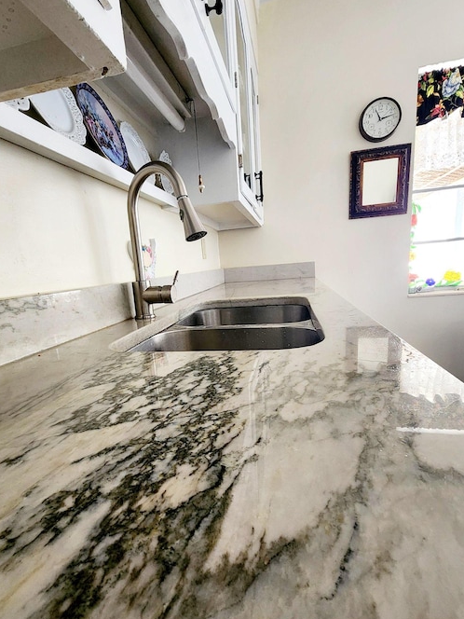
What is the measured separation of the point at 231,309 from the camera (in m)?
1.36

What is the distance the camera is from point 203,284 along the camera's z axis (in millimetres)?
1865

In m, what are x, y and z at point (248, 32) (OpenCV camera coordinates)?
(0.07, -1.33, 1.77)

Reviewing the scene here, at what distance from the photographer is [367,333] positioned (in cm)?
61

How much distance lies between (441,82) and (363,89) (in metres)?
0.49

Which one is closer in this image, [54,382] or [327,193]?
[54,382]

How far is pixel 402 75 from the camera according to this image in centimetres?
233

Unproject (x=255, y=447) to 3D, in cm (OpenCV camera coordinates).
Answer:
(2, 11, 26)

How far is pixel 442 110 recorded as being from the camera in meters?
2.38

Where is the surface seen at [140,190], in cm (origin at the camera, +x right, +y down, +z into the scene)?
(-25, -32, 93)

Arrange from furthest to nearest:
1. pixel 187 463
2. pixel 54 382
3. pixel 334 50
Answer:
pixel 334 50, pixel 54 382, pixel 187 463

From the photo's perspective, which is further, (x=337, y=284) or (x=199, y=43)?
(x=337, y=284)

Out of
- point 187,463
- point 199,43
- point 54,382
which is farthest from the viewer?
point 199,43

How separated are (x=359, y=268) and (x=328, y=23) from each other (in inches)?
61.4

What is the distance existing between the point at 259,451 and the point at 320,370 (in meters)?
0.21

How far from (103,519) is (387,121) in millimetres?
2744

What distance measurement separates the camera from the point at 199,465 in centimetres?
24

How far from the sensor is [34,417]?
1.10 ft

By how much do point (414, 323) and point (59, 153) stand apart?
2482 millimetres

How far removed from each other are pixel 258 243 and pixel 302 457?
237 centimetres

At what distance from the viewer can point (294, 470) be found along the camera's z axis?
22 cm

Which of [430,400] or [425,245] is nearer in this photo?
[430,400]

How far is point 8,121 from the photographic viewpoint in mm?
545
